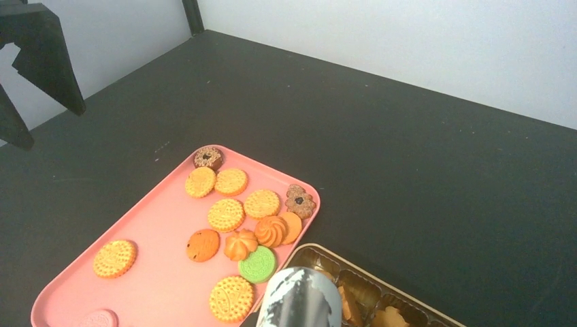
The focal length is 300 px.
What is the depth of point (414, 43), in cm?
54.2
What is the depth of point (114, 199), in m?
0.429
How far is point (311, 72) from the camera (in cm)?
63.0
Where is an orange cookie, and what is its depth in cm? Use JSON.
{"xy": [293, 221], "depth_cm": 37.3}
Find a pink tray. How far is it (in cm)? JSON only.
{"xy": [157, 296], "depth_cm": 32.9}
